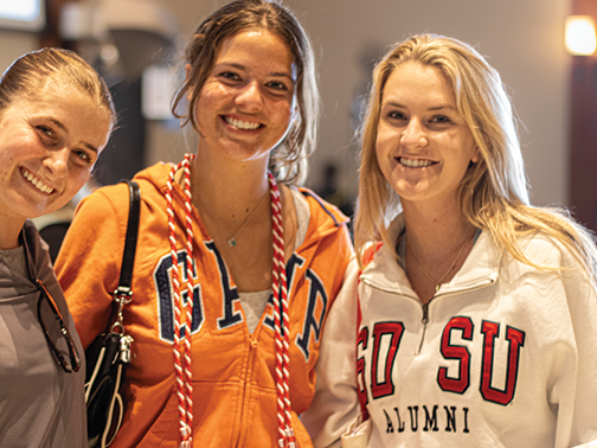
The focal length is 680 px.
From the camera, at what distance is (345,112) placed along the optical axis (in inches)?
297

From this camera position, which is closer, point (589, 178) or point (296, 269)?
point (296, 269)

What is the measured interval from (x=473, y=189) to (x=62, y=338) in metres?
1.13

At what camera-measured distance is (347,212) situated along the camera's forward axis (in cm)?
725

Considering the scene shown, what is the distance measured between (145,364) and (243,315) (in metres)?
0.28

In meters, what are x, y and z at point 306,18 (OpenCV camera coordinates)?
(0.08, -2.19, 7.30)

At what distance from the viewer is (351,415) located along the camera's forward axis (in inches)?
73.9

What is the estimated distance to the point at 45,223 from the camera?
2.55 meters

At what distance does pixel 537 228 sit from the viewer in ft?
5.85

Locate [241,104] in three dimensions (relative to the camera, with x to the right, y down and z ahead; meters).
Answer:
(-0.15, -0.31, 1.77)

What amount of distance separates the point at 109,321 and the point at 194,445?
14.8 inches

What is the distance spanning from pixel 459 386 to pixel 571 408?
0.25 metres

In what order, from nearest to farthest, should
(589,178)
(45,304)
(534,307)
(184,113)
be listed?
1. (45,304)
2. (534,307)
3. (184,113)
4. (589,178)

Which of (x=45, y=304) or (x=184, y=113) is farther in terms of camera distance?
(x=184, y=113)

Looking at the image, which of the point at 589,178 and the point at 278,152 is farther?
the point at 589,178

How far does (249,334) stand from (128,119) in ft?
15.6

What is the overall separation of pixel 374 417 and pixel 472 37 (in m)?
5.60

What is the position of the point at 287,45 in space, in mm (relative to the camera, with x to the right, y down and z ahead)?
(-31, -485, 1856)

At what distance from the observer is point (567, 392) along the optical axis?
164cm

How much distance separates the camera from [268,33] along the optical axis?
1.82 metres

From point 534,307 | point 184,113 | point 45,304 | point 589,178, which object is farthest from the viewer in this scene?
point 589,178

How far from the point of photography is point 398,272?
1.87m

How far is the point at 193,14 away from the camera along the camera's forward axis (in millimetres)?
6735
